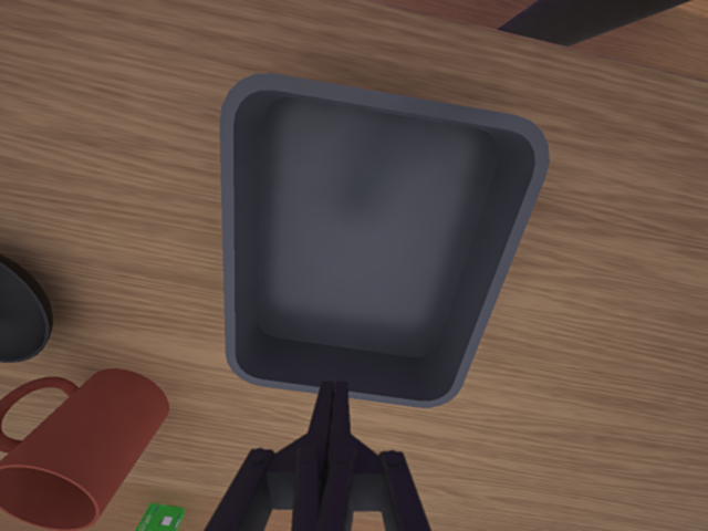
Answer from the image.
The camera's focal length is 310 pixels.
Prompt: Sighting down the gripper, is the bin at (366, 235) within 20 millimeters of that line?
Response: no

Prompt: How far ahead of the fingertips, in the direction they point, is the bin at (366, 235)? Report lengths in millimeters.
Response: The bin at (366, 235) is 147 millimeters ahead.

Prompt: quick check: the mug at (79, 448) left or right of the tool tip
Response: Left!

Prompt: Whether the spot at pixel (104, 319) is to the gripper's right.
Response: no

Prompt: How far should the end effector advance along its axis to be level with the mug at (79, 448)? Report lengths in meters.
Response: About 0.078 meters.

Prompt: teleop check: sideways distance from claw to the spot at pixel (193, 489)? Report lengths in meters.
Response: 0.209 meters to the left or so.

